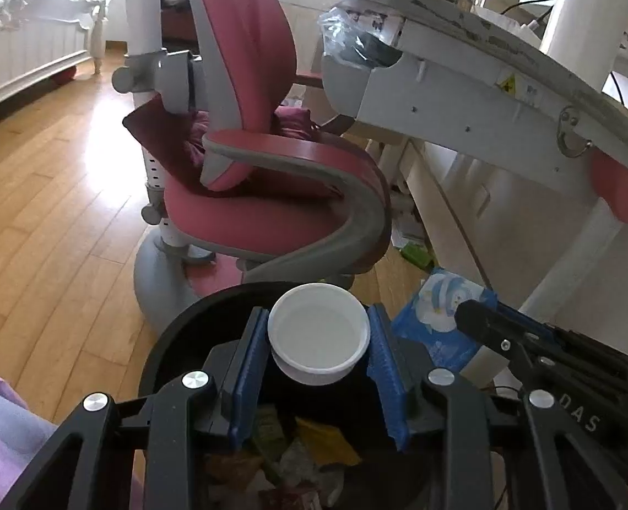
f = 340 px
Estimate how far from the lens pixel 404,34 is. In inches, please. The estimated depth of pixel 404,34 from the camera is 8.0 in.
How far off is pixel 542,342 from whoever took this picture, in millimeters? The estimated depth of pixel 542,342 from the camera is 128 mm.
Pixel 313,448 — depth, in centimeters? Seen from the camera, pixel 313,448 lies at a depth of 43.7 cm.
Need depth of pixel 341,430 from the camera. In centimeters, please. The distance from the camera to pixel 341,430 is 44.7 cm.
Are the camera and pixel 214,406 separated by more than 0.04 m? yep
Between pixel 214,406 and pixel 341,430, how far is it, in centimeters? The real-world distance between pixel 341,430 and pixel 214,406 is approximately 43.4 cm.
